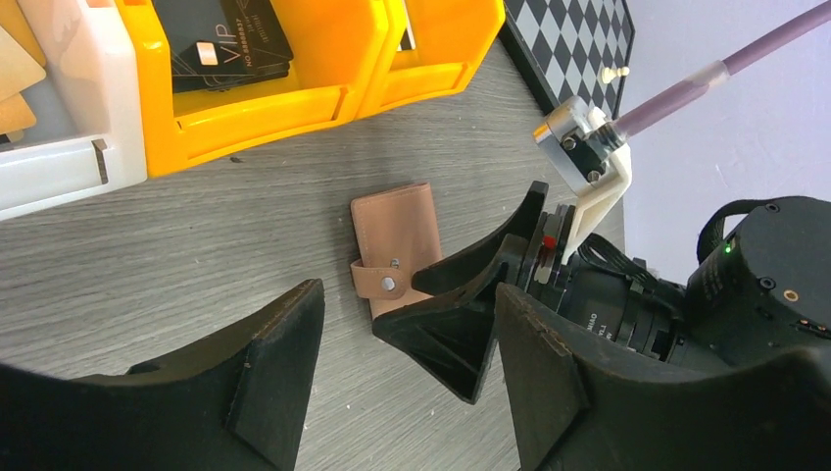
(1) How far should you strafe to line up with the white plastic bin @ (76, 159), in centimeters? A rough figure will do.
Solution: left by 12
